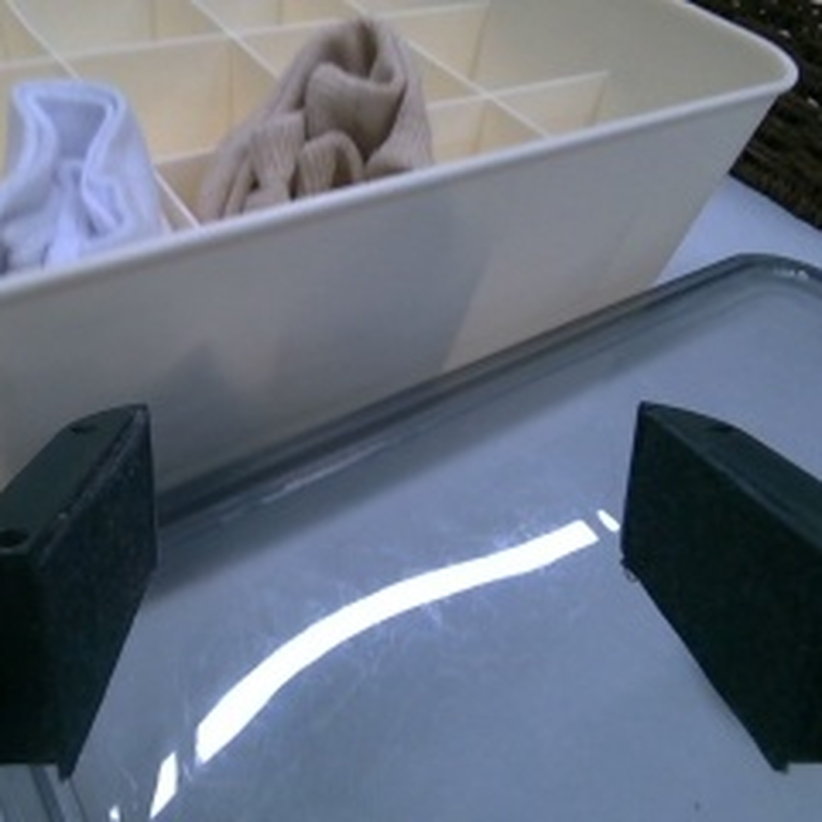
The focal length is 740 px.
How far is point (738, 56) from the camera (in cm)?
21.8
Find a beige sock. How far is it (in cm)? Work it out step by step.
Pixel: (337, 131)
Endpoints: (230, 133), (419, 85)
Span in the image = √((419 - 230)² + (133 - 85)²) = 195 px
Actual span ≈ 4.3 cm
Distance = focal length × actual span / span in the image = 740 × 4.3 / 195 = 16.3 cm
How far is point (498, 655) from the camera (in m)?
0.157
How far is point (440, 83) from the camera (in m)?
0.243
